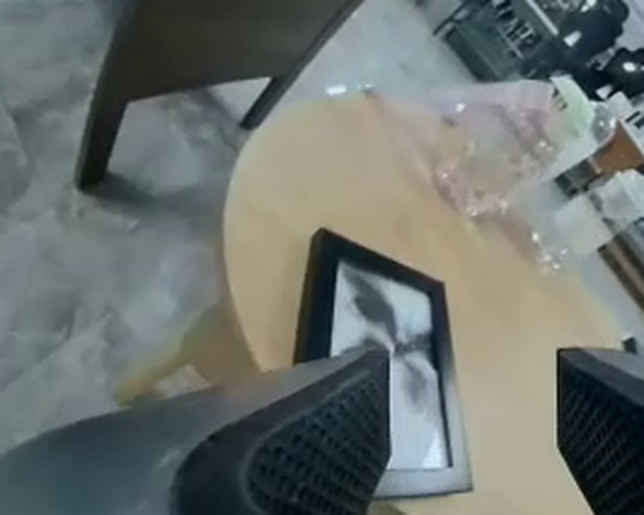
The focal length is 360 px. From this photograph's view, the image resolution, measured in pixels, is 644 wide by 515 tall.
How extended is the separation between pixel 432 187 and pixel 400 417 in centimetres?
24.4

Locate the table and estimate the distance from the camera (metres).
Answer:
[512,371], 0.303 metres

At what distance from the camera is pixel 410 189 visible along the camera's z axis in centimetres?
35.0

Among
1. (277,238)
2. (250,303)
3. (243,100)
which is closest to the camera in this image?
(250,303)

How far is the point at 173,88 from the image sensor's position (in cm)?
55.6

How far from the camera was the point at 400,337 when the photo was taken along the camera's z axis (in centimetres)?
24.2

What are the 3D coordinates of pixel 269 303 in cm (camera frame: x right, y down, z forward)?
(-2.9, 2.5, 21.7)

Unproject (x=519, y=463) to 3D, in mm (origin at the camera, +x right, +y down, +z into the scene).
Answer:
(137, 169, 251)

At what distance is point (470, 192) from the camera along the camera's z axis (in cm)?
35.5

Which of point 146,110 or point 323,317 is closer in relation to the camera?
point 323,317

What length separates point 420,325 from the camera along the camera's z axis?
0.256m

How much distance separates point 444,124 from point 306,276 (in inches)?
8.85

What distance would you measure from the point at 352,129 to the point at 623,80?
3.629 m

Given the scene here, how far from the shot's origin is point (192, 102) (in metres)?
0.837

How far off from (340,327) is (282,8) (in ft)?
1.717

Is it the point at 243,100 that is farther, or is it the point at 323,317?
the point at 243,100

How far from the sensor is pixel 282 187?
0.856 feet

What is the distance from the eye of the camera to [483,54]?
2496 mm
